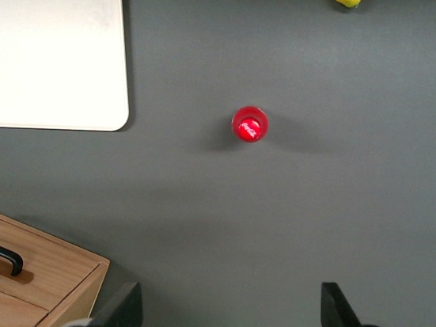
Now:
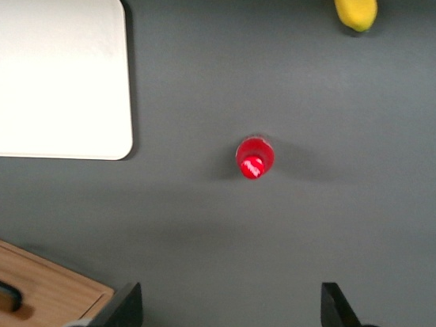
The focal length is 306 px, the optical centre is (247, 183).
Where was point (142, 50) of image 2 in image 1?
[138, 21]
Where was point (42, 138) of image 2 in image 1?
[37, 109]
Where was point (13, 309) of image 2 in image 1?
[13, 274]
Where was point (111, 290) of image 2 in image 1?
[108, 260]
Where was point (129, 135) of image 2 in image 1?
[125, 108]
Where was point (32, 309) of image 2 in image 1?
[32, 274]
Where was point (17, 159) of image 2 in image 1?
[11, 130]
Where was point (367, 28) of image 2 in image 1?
[356, 4]
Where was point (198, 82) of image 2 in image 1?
[193, 55]
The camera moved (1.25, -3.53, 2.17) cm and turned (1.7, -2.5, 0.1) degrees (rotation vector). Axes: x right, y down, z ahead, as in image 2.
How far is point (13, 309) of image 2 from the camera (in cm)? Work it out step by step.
Match in image 1: (13, 274)
Lens distortion: small
Without the rotation = (13, 274) rotated by (-1.7, 2.5, -0.1) degrees = (32, 281)
Parallax in y = 281 - 309 = -28 px
Pixels from centre = 281 - 183 = 98 px
Depth = (focal length * move down - pixels from centre * move ahead) / parallax = (306 * (-3.53) - 98 * 2.17) / (-28) = (-1080.18 - 212.66) / (-28) = -1292.84 / (-28) = 46.2 cm
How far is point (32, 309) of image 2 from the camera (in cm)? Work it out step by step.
Match in image 1: (32, 274)
Lens distortion: small
Without the rotation = (32, 274) rotated by (-1.7, 2.5, -0.1) degrees = (50, 282)
Parallax in y = 282 - 309 = -27 px
Pixels from centre = 282 - 183 = 99 px
Depth = (focal length * move down - pixels from centre * move ahead) / parallax = (306 * (-3.53) - 99 * 2.17) / (-27) = (-1080.18 - 214.83) / (-27) = -1295.01 / (-27) = 48.0 cm
